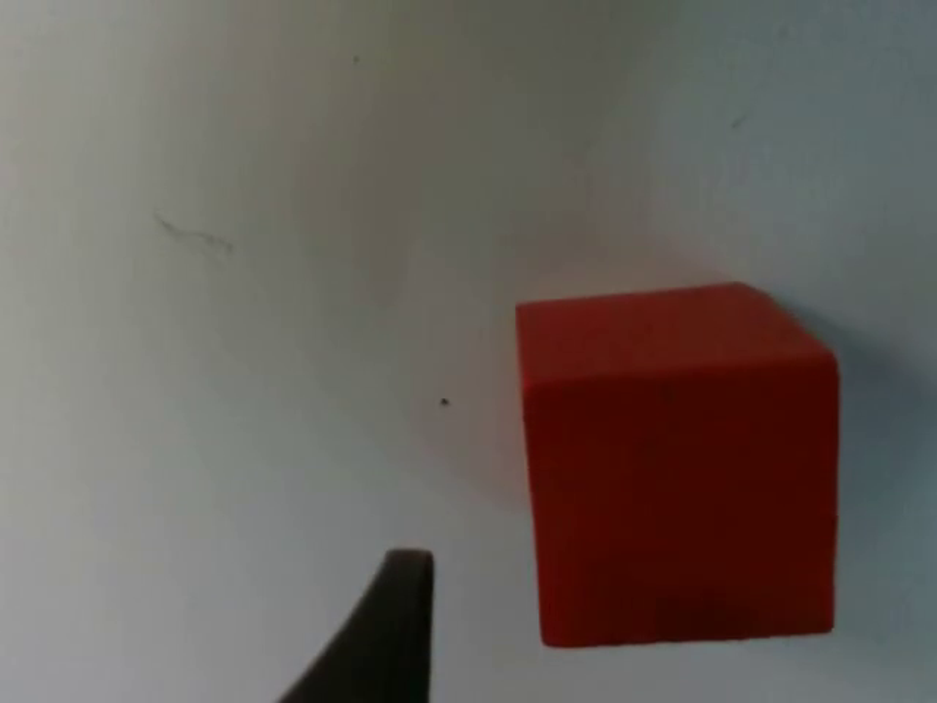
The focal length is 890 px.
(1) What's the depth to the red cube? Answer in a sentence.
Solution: The depth is 142 mm.
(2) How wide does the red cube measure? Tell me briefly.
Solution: 48 mm
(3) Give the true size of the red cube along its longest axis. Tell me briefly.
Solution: Best guess, 69 mm.
